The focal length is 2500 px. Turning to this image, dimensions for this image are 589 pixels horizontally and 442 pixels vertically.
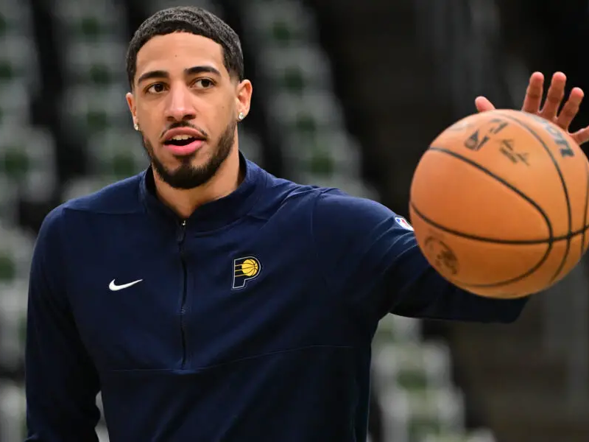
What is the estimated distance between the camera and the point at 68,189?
57.7 ft

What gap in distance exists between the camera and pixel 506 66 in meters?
21.3

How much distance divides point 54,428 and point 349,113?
1668 cm

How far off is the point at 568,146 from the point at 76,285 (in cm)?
148

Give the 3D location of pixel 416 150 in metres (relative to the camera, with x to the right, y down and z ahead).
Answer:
(1.10, -0.64, 22.57)

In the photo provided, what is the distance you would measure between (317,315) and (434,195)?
2.43ft

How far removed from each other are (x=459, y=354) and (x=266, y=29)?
589cm

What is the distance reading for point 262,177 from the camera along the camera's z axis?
19.6 ft

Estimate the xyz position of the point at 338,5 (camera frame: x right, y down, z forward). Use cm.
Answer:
(46, -224, 2595)

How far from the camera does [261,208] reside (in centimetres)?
588

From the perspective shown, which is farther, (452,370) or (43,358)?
(452,370)

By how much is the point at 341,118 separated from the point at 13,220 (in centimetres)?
567

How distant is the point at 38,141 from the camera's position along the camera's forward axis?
62.5 ft

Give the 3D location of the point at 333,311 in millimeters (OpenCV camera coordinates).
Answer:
(87, 205, 5628)

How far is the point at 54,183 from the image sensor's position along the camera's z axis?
18.6m

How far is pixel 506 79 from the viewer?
66.9ft

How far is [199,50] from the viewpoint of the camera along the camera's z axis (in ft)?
18.8

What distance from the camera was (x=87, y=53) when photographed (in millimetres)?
21652

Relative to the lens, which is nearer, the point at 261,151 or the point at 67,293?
the point at 67,293

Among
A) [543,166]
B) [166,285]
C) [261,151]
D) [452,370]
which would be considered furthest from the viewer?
[261,151]

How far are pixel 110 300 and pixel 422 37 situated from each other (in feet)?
63.4

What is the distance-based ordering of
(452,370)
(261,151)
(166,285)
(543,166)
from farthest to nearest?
(261,151), (452,370), (166,285), (543,166)

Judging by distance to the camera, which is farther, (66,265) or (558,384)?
(558,384)
